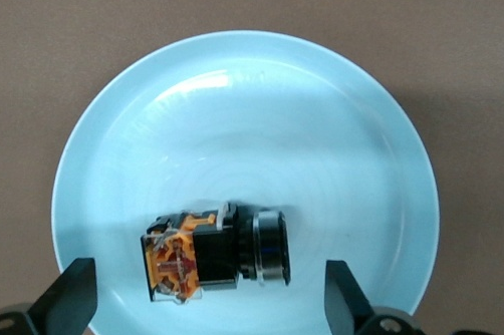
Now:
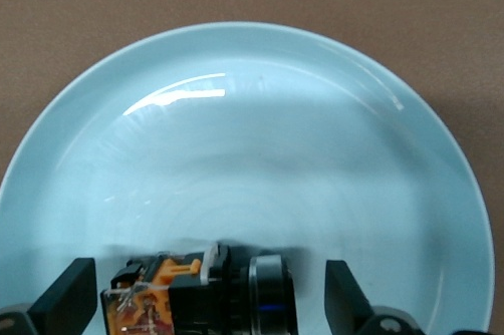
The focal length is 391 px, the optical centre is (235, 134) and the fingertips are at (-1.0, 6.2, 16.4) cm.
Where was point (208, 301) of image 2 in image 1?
[222, 243]
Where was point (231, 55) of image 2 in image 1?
[239, 55]
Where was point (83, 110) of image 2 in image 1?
[123, 99]
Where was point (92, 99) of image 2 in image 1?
[130, 90]
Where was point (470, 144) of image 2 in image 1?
[427, 126]
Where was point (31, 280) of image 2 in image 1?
[82, 231]
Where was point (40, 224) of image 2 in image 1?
[88, 188]
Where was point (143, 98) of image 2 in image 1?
[168, 89]
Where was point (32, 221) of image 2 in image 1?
[83, 187]
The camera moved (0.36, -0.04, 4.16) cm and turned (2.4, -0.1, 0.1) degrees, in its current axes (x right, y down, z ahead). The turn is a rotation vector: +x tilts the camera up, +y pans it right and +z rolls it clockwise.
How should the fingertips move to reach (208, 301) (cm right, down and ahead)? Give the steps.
In image 1: (222, 243)
Lens distortion: small
Without the rotation = (222, 243) rotated by (-2.4, 0.1, -0.1) degrees = (223, 261)
Parallax in y = 261 - 301 = -40 px
Pixels from centre = 261 - 134 = 127 px
Depth = (focal length · move down - pixels from centre · move ahead) / parallax = (391 · (-0.04) - 127 · 4.16) / (-40) = (-15.64 - 528.32) / (-40) = -543.96 / (-40) = 13.6 cm
Right of the camera = (x - centre x) · depth / focal length = (208 - 235) · 13.6 / 391 = -0.9 cm
Down from the camera = (y - centre y) · depth / focal length = (301 - 134) · 13.6 / 391 = 5.8 cm
From the fingertips = (right, down, depth) - fingertips = (-0.9, 5.8, 13.6) - (-1.0, 6.2, 16.4) = (0.1, -0.4, -2.8) cm
Between the fingers? maybe
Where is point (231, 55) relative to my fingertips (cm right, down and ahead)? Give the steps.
In image 1: (239, 55)
Lens distortion: small
Without the rotation = (239, 55) rotated by (-2.4, 0.1, -0.1) degrees = (240, 72)
Parallax in y = 72 - 55 = 17 px
Pixels from centre = 72 - 134 = -62 px
Depth = (focal length · move down - pixels from centre · move ahead) / parallax = (391 · (-0.04) - (-62) · 4.16) / 17 = (-15.64 - (-257.92)) / 17 = 242.28 / 17 = 14.3 cm
Right of the camera = (x - centre x) · depth / focal length = (231 - 235) · 14.3 / 391 = -0.1 cm
Down from the camera = (y - centre y) · depth / focal length = (55 - 134) · 14.3 / 391 = -2.9 cm
From the fingertips = (right, down, depth) - fingertips = (-0.1, -2.9, 14.3) - (-1.0, 6.2, 16.4) = (0.9, -9.1, -2.1) cm
Between the fingers? no
